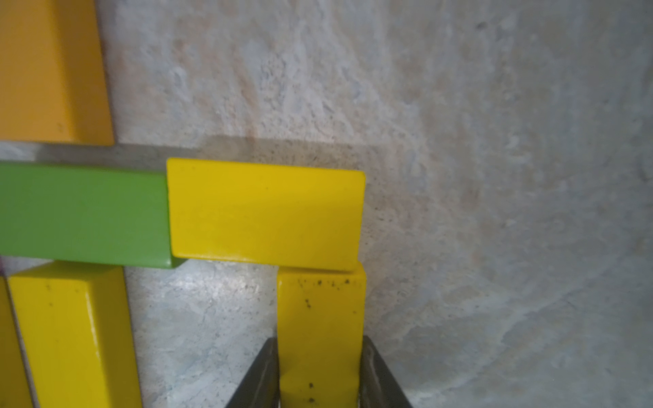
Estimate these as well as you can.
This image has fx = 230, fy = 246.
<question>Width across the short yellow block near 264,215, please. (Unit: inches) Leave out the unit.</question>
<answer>1.2</answer>
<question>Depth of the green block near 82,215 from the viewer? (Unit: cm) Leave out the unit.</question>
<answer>7.4</answer>
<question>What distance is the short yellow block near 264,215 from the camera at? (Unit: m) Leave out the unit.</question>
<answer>0.071</answer>
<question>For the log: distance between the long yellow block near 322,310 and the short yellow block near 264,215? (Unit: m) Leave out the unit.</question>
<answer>0.036</answer>
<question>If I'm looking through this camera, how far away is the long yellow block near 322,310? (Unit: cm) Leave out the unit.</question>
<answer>7.8</answer>
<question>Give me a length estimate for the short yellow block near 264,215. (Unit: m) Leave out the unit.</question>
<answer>0.060</answer>
